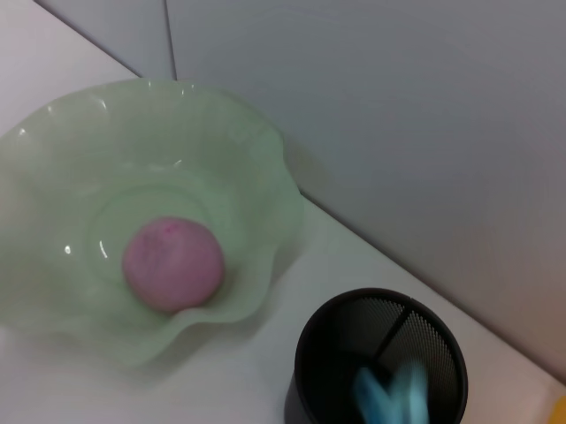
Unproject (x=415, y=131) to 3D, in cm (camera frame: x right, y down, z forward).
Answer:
(7.3, -4.7, 31.0)

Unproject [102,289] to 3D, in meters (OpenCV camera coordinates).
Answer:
(-0.130, 0.053, 0.374)

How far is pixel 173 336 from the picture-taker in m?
0.32

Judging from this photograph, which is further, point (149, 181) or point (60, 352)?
point (149, 181)

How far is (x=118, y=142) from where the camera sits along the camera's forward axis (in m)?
0.42

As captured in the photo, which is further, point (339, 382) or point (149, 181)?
point (149, 181)

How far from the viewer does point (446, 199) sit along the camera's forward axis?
12.94 inches

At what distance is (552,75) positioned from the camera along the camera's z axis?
0.24 m

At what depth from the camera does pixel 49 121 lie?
387mm

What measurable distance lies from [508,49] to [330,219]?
0.684ft

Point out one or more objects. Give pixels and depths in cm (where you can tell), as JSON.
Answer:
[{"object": "pink peach", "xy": [172, 263], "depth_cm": 34.0}, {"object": "pale green fruit plate", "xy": [53, 141], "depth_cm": 39.2}, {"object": "black mesh pen holder", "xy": [327, 352]}]

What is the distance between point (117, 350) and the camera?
0.32 metres

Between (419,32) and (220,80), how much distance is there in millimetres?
189

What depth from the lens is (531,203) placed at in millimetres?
288

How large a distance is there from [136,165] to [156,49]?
10.2 centimetres

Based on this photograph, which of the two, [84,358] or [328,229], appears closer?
[84,358]

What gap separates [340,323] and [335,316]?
0.01m

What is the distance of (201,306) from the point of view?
36.7 cm
